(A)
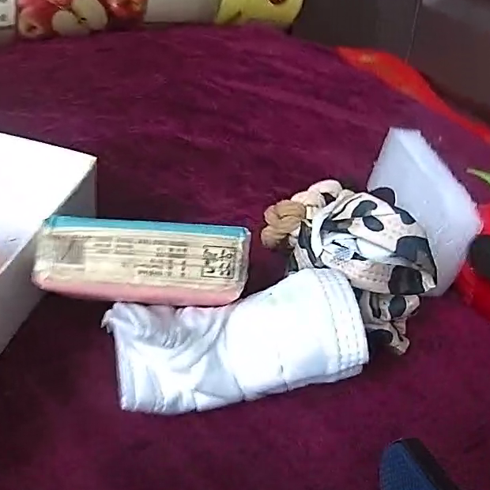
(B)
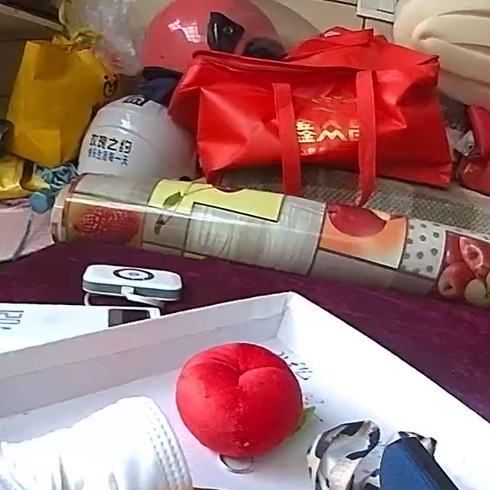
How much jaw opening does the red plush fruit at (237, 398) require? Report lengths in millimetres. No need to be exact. 64 mm
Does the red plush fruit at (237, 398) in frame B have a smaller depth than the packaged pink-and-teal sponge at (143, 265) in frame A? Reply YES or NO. NO
